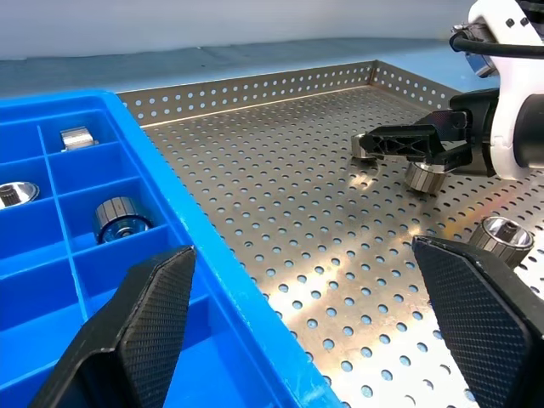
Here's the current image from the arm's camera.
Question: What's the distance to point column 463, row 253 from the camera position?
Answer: Point column 463, row 253 lies at roughly 0.082 meters from the camera.

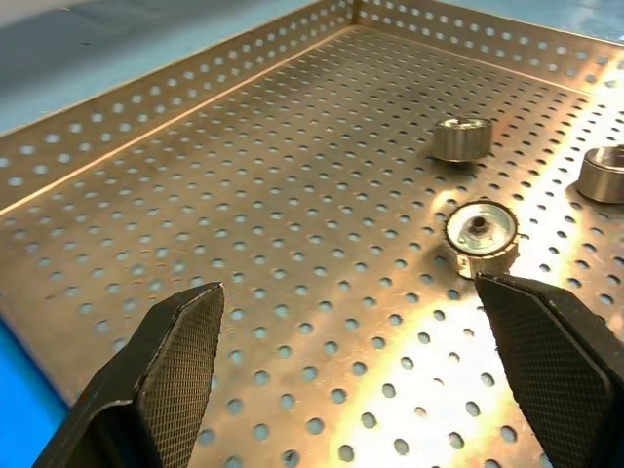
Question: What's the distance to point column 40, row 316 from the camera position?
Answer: Point column 40, row 316 lies at roughly 0.184 meters from the camera.

